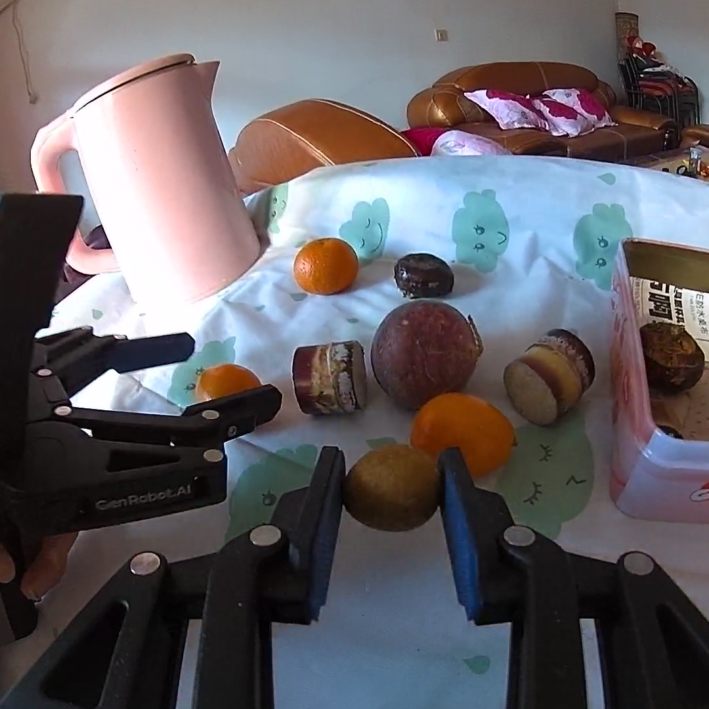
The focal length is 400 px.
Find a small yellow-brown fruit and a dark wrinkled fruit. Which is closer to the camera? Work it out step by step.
Small yellow-brown fruit: at (391, 488), depth ≈ 10.4 cm
Dark wrinkled fruit: at (424, 276), depth ≈ 25.3 cm
Compare the depths: 10.4 < 25.3
Closer: small yellow-brown fruit
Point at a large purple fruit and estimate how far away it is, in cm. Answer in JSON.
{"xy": [424, 354], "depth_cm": 17.0}
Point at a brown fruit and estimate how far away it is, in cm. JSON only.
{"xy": [670, 358], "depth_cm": 16.3}
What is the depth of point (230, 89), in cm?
173.9
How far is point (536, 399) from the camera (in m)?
0.166
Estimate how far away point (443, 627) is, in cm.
11.5
